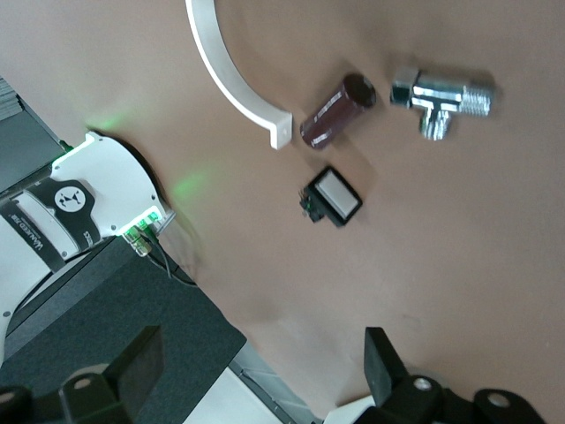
<question>Tell me the distance from the viewpoint to point x=209, y=140. Tell me briefly.</question>
<answer>Roughly 40.5 cm.</answer>
<question>Point to a brown cylinder.</question>
<answer>x=337, y=110</answer>
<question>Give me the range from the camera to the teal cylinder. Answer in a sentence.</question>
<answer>The camera can't see the teal cylinder from here.</answer>
<question>So how far away from us is point x=141, y=218 in this picture? Answer in a sentence.</question>
<answer>It's roughly 56.2 cm from the lens.</answer>
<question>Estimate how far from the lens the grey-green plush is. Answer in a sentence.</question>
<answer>This image doesn't seem to have a grey-green plush in it.</answer>
<question>From the camera, how far is the chrome fitting? Answer in a sentence.</question>
<answer>Its depth is about 20.6 cm.</answer>
